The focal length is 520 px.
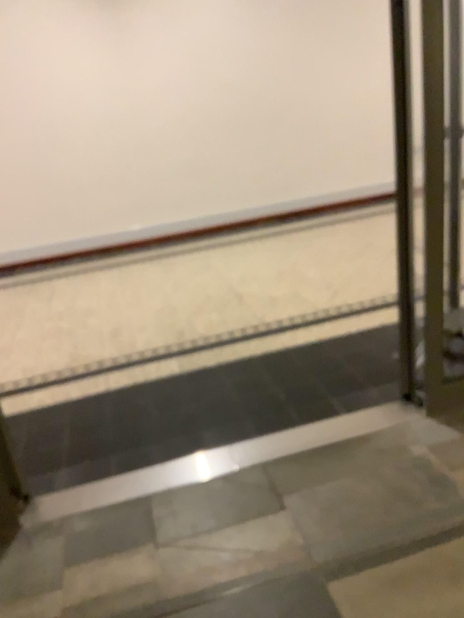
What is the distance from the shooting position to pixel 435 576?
4.92ft

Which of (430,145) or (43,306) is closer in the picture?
(430,145)

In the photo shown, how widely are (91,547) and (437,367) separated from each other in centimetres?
146

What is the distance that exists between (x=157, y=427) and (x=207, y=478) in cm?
47

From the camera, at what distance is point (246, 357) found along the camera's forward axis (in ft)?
9.67

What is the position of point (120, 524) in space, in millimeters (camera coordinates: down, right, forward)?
(785, -390, 1854)

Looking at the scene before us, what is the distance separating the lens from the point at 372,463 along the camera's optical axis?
196cm

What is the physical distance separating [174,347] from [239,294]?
2.97 feet

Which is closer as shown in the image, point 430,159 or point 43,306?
point 430,159

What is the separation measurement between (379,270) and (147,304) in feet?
5.86

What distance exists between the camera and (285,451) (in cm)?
209

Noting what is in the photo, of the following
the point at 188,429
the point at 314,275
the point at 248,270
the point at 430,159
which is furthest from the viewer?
the point at 248,270

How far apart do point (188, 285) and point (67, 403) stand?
5.87ft

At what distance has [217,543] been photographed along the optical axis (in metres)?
1.70

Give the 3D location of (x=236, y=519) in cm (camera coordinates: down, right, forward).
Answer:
(75, 2, 181)

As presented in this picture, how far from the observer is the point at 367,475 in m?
1.90

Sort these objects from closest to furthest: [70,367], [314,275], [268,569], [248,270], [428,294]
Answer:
[268,569] → [428,294] → [70,367] → [314,275] → [248,270]

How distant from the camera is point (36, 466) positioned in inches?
88.1

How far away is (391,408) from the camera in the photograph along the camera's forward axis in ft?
7.56

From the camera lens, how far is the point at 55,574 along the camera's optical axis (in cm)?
168

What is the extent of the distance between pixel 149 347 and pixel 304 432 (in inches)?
52.7

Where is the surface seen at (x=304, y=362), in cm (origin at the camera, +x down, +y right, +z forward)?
(32, 39, 280)

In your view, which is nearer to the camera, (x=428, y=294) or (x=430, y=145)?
(x=430, y=145)
